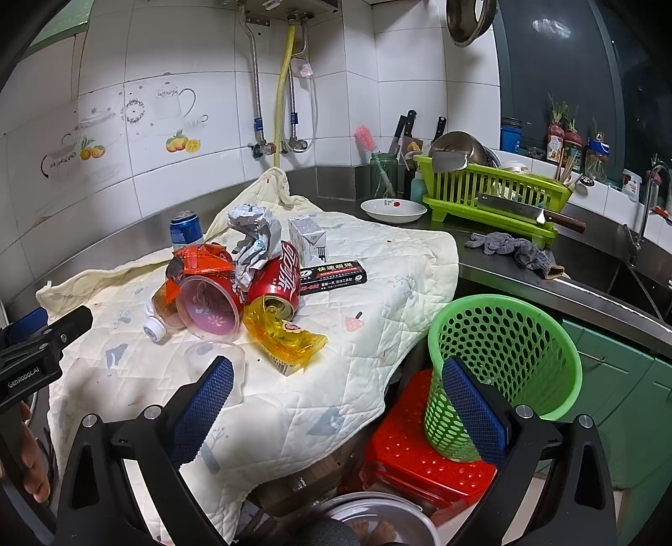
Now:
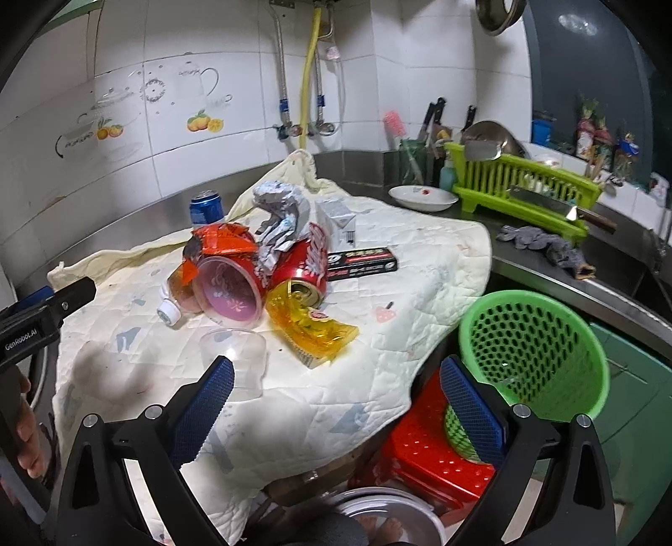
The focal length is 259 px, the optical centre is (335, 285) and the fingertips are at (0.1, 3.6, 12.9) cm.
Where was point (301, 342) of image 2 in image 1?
[276, 351]
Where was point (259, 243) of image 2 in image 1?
[235, 262]
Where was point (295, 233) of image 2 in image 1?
[267, 252]
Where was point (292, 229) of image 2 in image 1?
[264, 248]
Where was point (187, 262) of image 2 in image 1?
[169, 282]
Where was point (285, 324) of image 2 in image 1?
[261, 336]
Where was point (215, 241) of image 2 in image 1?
[195, 261]
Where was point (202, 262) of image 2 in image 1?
[183, 281]
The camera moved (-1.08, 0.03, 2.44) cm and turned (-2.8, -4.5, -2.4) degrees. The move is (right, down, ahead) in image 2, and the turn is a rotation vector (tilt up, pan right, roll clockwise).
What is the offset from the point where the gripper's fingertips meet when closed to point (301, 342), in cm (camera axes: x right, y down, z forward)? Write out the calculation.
Same point in image 1: (276, 351)
Lens distortion: small
With the camera's turn undone = (276, 351) rotated by (2.8, 4.5, 2.4) degrees = (295, 335)
Shift in y = 335 - 342 = -7 px, too small to triangulate
Depth: about 22.8 cm
Right of the camera = (x - centre x) * depth / focal length = (301 - 335) * 22.8 / 259 = -3.0 cm
Down from the camera = (y - centre y) * depth / focal length = (342 - 285) * 22.8 / 259 = 5.0 cm
Offset = (right, down, depth) - fingertips = (-3.0, 5.0, 22.8) - (0.1, 3.6, 12.9) = (-3.1, 1.4, 9.9) cm
Between the fingers? no
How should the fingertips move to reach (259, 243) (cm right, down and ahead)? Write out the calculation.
Same point in image 1: (235, 262)
Lens distortion: small
With the camera's turn undone = (235, 262) rotated by (2.8, 4.5, 2.4) degrees = (259, 246)
Shift in y = 246 - 243 = 3 px, too small to triangulate
Depth: about 27.4 cm
Right of the camera: about -8.3 cm
Down from the camera: about -4.6 cm
Offset = (right, down, depth) - fingertips = (-8.3, -4.6, 27.4) - (0.1, 3.6, 12.9) = (-8.4, -8.2, 14.5) cm
Between the fingers? no
